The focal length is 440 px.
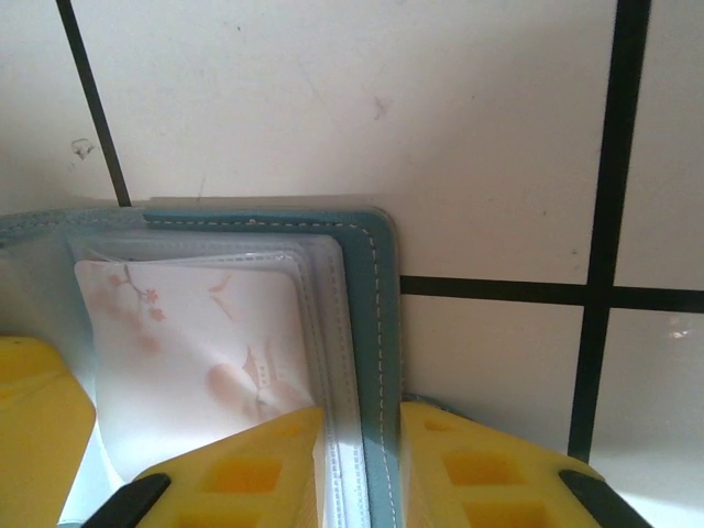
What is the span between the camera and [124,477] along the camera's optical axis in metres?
0.118

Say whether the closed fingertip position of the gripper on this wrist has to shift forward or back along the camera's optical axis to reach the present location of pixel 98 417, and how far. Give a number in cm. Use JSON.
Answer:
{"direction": "forward", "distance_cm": 2.0}

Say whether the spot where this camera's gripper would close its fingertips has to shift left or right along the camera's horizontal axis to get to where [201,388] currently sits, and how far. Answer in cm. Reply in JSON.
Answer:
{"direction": "left", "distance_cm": 3.6}

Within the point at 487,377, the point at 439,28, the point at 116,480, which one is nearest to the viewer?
the point at 439,28

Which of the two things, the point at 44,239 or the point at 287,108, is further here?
the point at 44,239

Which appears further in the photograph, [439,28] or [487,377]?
[487,377]

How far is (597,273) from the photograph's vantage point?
0.231 ft

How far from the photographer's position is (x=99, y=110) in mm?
94

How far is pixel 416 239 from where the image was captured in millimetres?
79

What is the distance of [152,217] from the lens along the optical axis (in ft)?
0.313

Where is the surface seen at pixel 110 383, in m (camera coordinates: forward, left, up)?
(0.106, 0.059, -0.028)

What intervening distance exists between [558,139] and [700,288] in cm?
3.2

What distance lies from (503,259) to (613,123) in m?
0.026

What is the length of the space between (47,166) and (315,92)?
0.075m

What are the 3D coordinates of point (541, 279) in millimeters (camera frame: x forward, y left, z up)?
(74, -33, -2)

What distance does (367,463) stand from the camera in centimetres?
9.6

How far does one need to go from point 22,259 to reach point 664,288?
13.4 centimetres

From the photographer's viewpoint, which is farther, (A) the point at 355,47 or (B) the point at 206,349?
(B) the point at 206,349

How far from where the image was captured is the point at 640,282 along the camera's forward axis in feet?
0.226

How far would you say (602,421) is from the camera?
0.264 ft

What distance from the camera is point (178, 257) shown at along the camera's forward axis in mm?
89

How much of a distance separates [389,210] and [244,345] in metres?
0.041

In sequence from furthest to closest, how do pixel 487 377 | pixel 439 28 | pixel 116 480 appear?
pixel 116 480 → pixel 487 377 → pixel 439 28

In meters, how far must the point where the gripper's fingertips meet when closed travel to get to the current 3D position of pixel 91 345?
0.071

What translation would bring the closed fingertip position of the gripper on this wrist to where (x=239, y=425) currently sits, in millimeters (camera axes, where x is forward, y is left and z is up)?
(5, 28, -1)

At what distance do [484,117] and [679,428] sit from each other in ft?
0.211

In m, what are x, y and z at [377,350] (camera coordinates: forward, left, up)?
(0.086, -0.005, -0.016)
